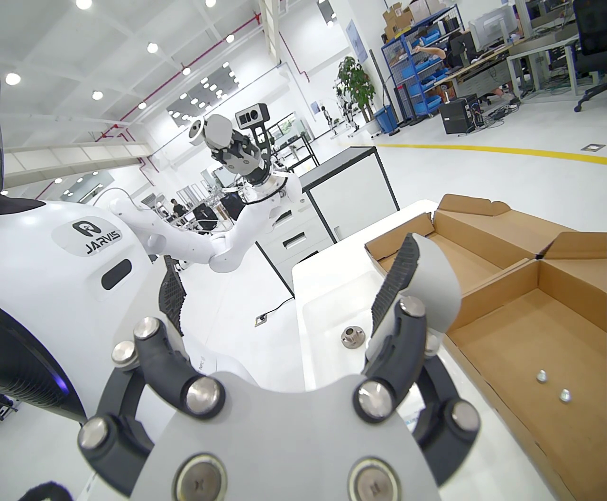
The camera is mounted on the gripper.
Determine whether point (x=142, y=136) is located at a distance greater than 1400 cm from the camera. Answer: Nope
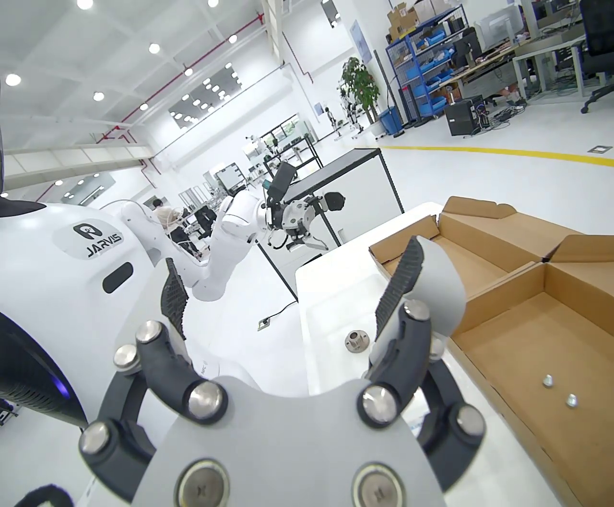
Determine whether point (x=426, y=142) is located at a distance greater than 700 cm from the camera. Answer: Nope
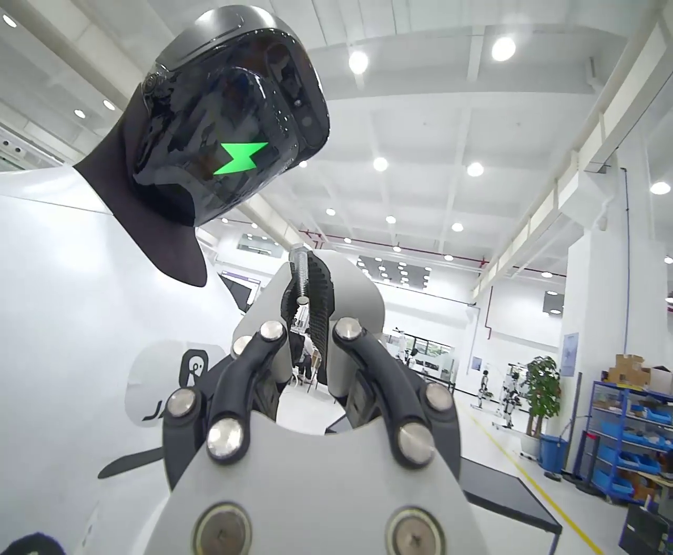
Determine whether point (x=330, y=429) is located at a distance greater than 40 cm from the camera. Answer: Yep
